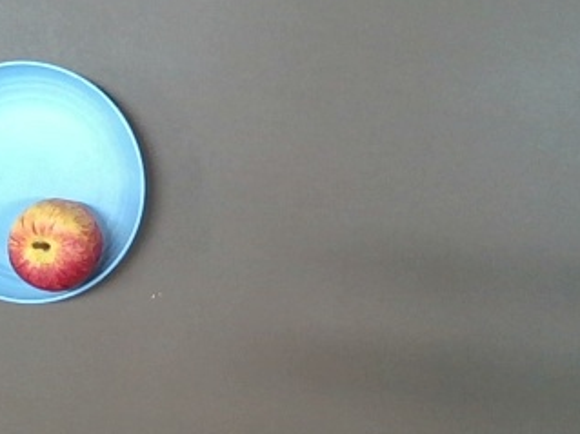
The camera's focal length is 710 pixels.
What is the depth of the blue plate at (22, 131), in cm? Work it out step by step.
Real span: about 19.9 cm
Edge pixels: (27, 62), (27, 302)
Apparent span = 302 - 62 = 240 px
Distance from the camera = focal length * real span / apparent span = 710 * 19.9 / 240 = 58.9 cm
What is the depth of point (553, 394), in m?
0.603
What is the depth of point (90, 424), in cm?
63.5
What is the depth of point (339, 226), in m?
0.593
